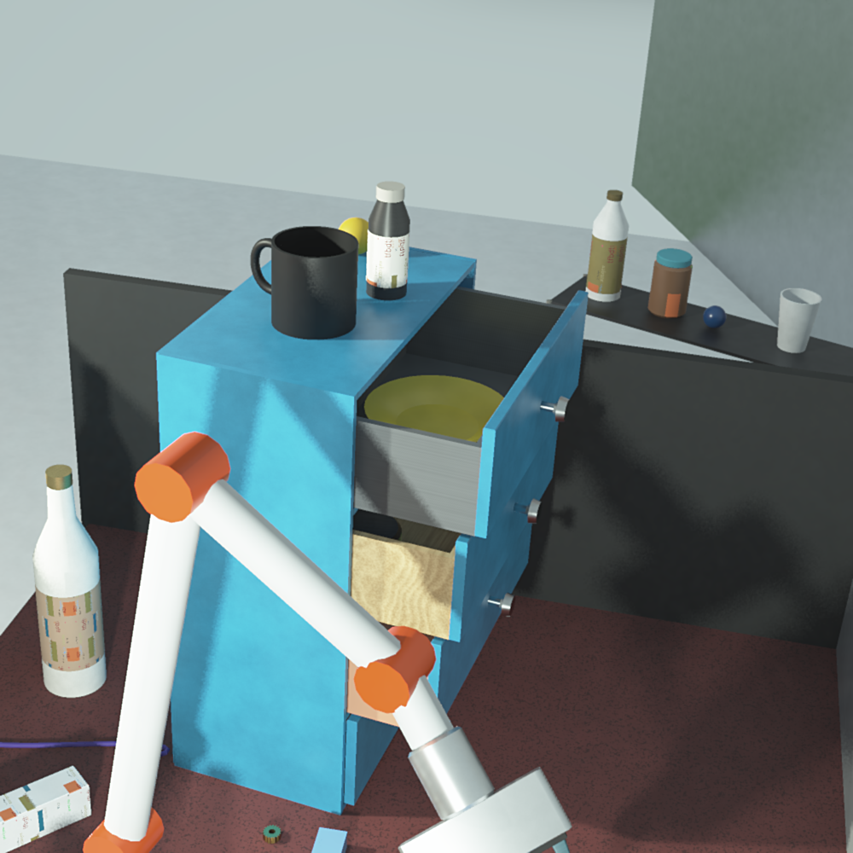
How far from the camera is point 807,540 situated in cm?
188.7

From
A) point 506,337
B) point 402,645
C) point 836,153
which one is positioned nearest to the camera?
point 402,645

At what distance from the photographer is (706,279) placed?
213.85 inches

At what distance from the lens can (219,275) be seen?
522.0 centimetres

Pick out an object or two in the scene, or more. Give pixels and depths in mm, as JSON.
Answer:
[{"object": "bottle", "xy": [68, 595], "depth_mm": 1715}]

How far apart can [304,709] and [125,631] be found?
1.377 feet

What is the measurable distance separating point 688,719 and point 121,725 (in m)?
0.781

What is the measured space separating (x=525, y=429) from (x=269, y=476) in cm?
26.3

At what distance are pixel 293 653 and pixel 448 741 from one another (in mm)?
335

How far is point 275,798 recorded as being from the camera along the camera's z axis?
1.652 m

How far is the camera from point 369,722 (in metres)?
1.628

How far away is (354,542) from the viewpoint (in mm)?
1473

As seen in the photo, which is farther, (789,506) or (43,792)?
(789,506)

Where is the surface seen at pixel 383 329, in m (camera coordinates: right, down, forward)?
(-0.045, -0.101, 1.513)

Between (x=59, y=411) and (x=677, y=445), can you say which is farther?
(x=59, y=411)

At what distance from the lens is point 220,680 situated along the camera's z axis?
63.17 inches

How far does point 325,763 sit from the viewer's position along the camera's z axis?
5.272ft

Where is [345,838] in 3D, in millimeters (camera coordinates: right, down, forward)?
(-88, 445, 1573)
